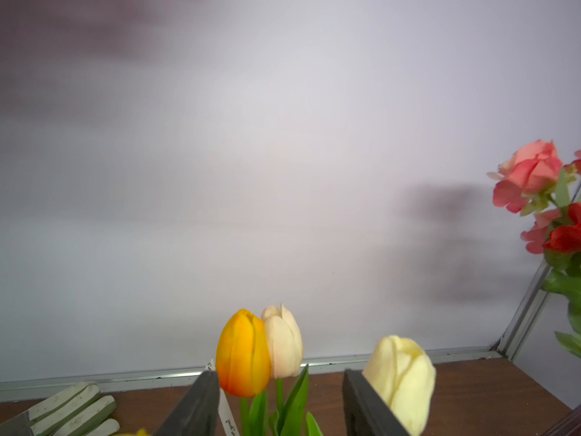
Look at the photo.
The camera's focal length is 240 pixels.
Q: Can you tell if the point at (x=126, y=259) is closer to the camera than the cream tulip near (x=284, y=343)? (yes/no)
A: no
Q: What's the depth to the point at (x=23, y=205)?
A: 32.7 cm
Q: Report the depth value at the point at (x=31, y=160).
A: 31.5 cm
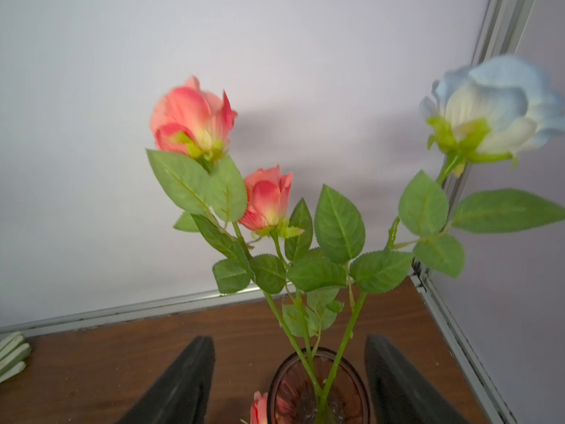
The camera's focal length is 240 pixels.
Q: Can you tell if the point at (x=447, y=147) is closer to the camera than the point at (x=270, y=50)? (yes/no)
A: yes
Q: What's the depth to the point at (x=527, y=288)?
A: 32.5 cm
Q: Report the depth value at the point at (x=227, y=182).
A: 19.3 cm
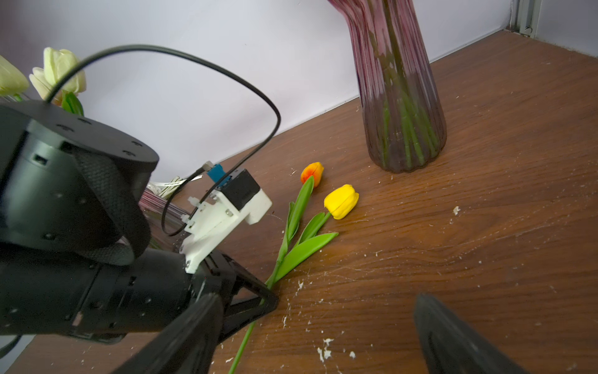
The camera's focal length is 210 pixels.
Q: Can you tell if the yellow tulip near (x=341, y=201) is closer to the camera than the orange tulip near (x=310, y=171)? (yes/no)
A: yes
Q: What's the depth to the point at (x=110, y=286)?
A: 13.4 cm
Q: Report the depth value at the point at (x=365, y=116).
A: 26.8 cm
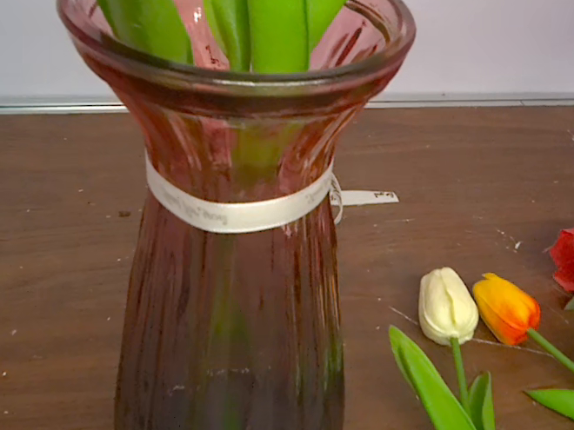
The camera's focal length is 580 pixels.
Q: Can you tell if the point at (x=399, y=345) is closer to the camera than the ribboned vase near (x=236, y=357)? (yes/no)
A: no
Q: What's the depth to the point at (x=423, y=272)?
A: 40.5 cm
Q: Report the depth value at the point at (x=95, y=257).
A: 39.1 cm
